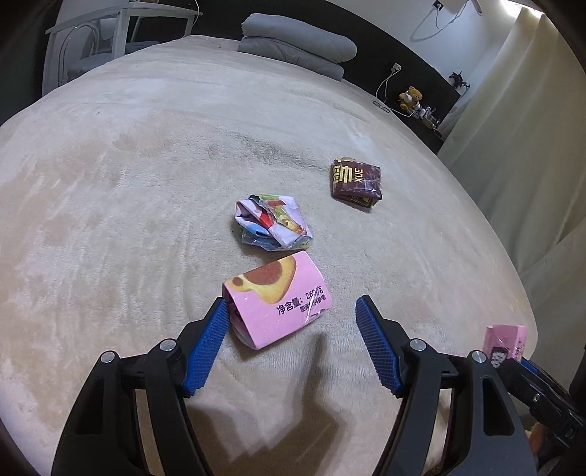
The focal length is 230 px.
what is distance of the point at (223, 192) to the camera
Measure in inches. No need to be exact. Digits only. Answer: 7
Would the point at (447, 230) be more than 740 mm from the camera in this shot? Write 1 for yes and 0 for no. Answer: 0
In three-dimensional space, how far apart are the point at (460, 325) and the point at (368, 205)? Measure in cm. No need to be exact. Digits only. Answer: 19
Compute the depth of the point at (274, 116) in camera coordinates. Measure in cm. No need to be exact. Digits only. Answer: 30
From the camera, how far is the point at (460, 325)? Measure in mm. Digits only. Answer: 212
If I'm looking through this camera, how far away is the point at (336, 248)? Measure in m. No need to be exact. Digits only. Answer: 0.19
